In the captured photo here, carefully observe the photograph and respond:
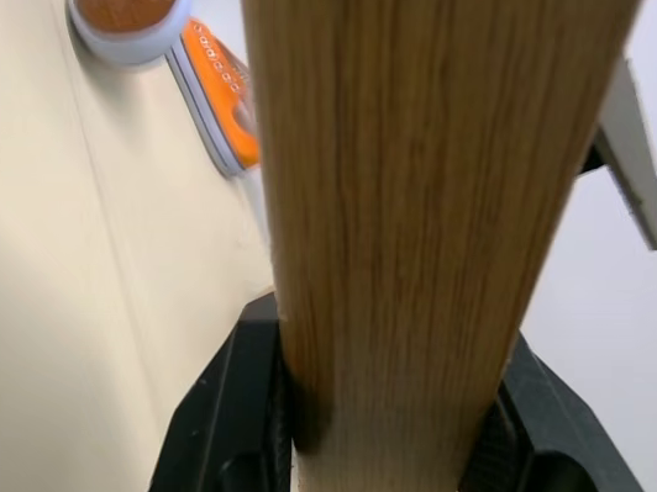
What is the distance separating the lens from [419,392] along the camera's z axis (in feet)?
0.20

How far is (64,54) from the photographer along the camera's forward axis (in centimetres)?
31.3

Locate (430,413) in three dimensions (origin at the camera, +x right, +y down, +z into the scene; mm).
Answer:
(14, 22, 65)

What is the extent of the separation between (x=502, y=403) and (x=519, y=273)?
0.02 m

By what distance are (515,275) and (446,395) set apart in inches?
0.75

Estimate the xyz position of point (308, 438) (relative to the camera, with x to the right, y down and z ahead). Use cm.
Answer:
(-0.3, 2.9, 7.2)

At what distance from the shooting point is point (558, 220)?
0.05m

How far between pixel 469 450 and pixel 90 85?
1.157ft

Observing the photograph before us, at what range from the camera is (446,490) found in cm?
7.8

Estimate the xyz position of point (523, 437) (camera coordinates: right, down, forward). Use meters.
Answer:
(0.023, 0.023, 0.058)

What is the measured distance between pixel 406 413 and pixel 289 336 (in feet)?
0.06

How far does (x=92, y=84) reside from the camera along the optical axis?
33.6 centimetres

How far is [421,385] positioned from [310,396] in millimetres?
15

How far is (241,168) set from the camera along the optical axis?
0.58 metres

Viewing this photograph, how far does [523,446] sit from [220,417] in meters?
0.04

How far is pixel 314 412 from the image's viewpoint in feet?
0.22

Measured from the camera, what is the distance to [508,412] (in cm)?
6.2

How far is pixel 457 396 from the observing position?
0.06 m
